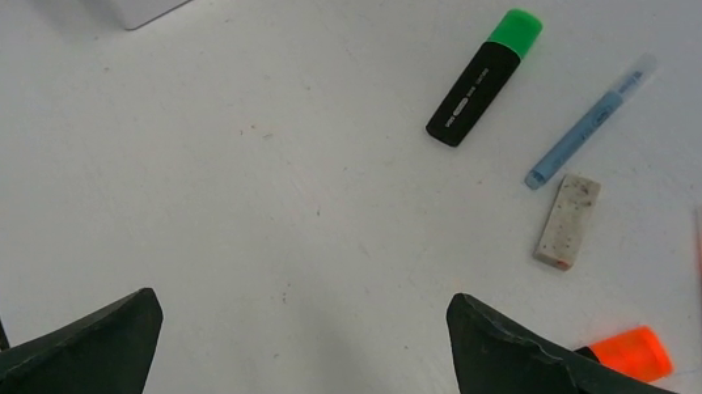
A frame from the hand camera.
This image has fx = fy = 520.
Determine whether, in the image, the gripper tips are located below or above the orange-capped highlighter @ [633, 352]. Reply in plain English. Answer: In the image, the gripper tips are above the orange-capped highlighter @ [633, 352].
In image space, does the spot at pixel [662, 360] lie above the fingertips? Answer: Nope.
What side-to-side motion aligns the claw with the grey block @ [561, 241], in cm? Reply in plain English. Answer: The horizontal offset in the image from the tool tip to the grey block @ [561, 241] is 13.6 centimetres right.
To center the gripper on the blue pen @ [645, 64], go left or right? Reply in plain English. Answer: Relative to the gripper, the blue pen @ [645, 64] is on the right.
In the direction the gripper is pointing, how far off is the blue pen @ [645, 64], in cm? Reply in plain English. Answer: Ignoring sideways offset, the blue pen @ [645, 64] is ahead of the fingertips along the gripper's pointing direction by 21.6 centimetres.
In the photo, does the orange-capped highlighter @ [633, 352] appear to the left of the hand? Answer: nope
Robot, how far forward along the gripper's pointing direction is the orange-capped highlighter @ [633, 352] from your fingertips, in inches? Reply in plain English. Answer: Ignoring sideways offset, the orange-capped highlighter @ [633, 352] is ahead of the fingertips along the gripper's pointing direction by 1.5 inches.
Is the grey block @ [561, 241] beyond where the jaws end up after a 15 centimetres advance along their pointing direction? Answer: nope
